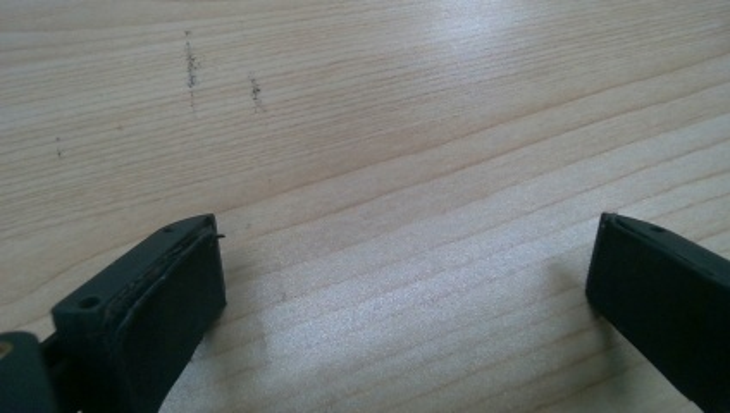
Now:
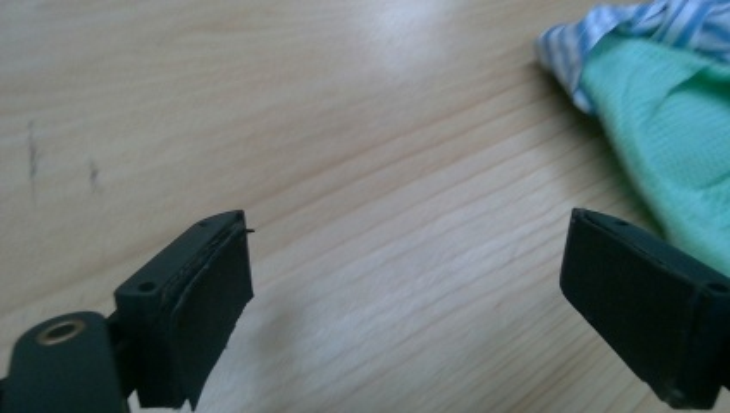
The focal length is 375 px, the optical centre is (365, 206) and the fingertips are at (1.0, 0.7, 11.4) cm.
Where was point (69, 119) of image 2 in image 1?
[227, 32]
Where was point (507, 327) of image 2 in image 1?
out of view
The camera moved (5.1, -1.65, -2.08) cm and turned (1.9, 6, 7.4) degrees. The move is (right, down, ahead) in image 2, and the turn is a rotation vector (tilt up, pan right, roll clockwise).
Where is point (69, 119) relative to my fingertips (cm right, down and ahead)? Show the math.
Match in image 1: (227, 32)
Lens distortion: small
Corrected for the turn = (227, 32) rotated by (-1.9, -6, -7.4) degrees = (161, 61)
Parallax in x = 161 - 69 = 92 px
Pixels from centre = 161 - 365 = -204 px
Depth = (focal length × move right - pixels from centre × move ahead) / parallax = (375 × 5.1 - (-204) × (-2.08)) / 92 = (1912.5 - 424.32) / 92 = 1488.18 / 92 = 16.2 cm
Right of the camera = (x - centre x) × depth / focal length = (69 - 365) × 16.2 / 375 = -12.8 cm
Down from the camera = (y - centre y) × depth / focal length = (119 - 206) × 16.2 / 375 = -3.8 cm
Offset = (right, down, depth) - fingertips = (-12.8, -3.8, 16.2) - (1.0, 0.7, 11.4) = (-13.8, -4.5, 4.8) cm
Between the fingers? no
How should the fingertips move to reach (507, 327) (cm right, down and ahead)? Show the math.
Match in image 1: out of view, so can't triangulate
Depth by eye ≈ 12.1 cm
Right of the camera = (x - centre x) × depth / focal length = (507 - 365) × 12.1 / 375 = 4.6 cm
Down from the camera = (y - centre y) × depth / focal length = (327 - 206) × 12.1 / 375 = 3.9 cm
Offset = (right, down, depth) - fingertips = (4.6, 3.9, 12.1) - (1.0, 0.7, 11.4) = (3.6, 3.2, 0.7) cm
Between the fingers? no
